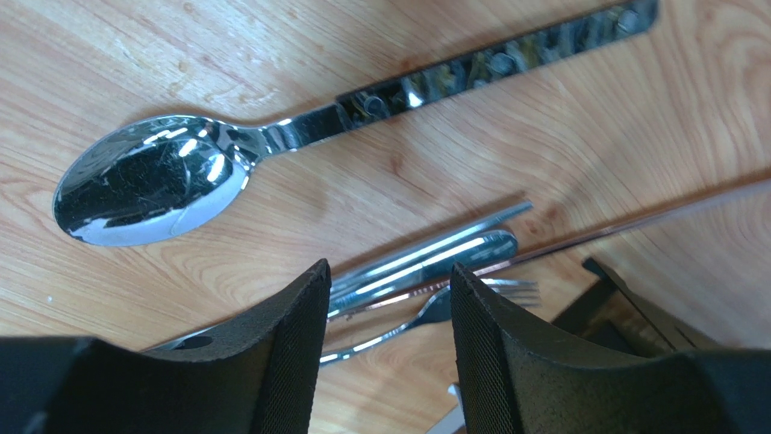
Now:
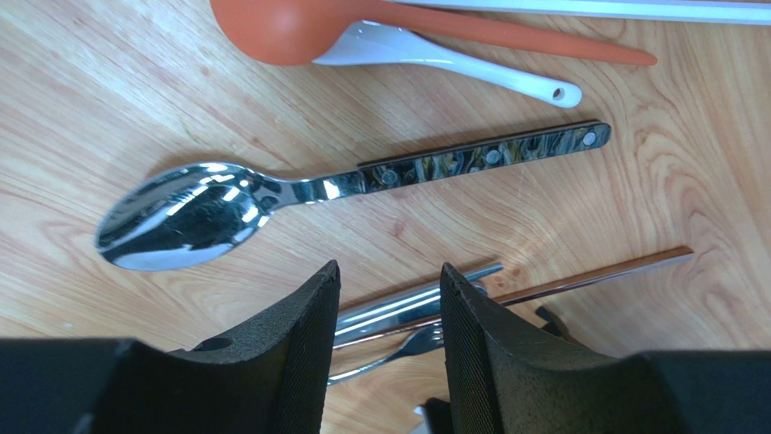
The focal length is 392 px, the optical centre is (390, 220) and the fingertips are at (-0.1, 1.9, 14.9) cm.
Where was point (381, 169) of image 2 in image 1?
[362, 96]
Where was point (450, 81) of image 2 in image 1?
out of view
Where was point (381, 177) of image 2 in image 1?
[364, 107]
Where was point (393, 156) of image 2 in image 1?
[386, 78]
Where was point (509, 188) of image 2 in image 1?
[530, 101]
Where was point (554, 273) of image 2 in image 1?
[601, 213]
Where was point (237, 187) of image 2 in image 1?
[197, 139]
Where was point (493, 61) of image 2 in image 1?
out of view
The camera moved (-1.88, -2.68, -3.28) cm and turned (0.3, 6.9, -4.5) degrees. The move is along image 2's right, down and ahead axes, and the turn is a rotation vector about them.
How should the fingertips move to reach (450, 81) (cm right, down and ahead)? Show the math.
Same point in image 1: out of view, so can't triangulate
Depth by eye ≈ 15.7 cm
Right of the camera = (x - centre x) * depth / focal length = (450 - 390) * 15.7 / 392 = 2.4 cm
Down from the camera = (y - centre y) * depth / focal length = (81 - 220) * 15.7 / 392 = -5.6 cm
From the fingertips = (right, down, depth) - fingertips = (2.4, -5.6, 15.7) - (-0.1, 1.9, 14.9) = (2.5, -7.5, 0.8) cm
Is that point where the fingertips would close? no
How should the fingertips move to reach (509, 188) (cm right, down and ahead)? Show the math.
Same point in image 1: (530, 101)
Lens distortion: small
Corrected for the turn = (530, 101) rotated by (-0.3, -6.9, 4.5) degrees = (487, 117)
Shift in y = 117 - 188 = -71 px
Pixels from centre = 117 - 220 = -103 px
Depth = (focal length * move down - pixels from centre * move ahead) / shift = (392 * (-2.68) - (-103) * (-3.28)) / (-71) = (-1050.56 - 337.84) / (-71) = -1388.4 / (-71) = 19.6 cm
Right of the camera = (x - centre x) * depth / focal length = (509 - 390) * 19.6 / 392 = 6.0 cm
Down from the camera = (y - centre y) * depth / focal length = (188 - 220) * 19.6 / 392 = -1.6 cm
From the fingertips = (right, down, depth) - fingertips = (6.0, -1.6, 19.6) - (-0.1, 1.9, 14.9) = (6.1, -3.5, 4.7) cm
Is that point where the fingertips would close? no
